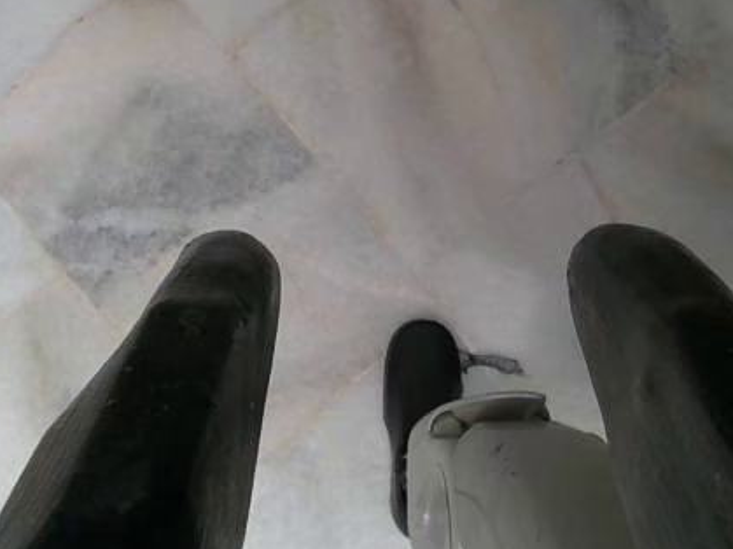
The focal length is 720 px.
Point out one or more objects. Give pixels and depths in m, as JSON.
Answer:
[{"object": "floor tiles", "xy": [165, 77], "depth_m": 0.670}]

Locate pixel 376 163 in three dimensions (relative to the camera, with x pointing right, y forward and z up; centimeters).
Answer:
(0.9, 66.6, 10.3)

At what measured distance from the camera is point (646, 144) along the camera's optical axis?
66.6cm

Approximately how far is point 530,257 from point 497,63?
18.4 cm

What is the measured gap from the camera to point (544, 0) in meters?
0.668

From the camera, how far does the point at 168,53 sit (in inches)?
26.35

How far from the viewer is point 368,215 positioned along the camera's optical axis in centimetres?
66.7

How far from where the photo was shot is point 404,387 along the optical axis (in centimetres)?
61.9

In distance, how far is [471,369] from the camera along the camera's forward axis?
671mm

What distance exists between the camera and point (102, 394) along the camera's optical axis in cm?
6.6

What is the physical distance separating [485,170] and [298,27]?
22.1 cm

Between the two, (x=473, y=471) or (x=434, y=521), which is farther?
(x=434, y=521)

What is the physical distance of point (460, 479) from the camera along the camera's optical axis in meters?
0.283

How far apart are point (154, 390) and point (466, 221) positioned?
61.4cm

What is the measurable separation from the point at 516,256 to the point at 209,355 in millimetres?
616

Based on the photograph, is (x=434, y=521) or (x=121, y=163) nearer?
(x=434, y=521)

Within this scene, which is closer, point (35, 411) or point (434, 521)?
point (434, 521)

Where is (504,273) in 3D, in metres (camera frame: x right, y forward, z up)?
(0.126, 0.666, 0.001)
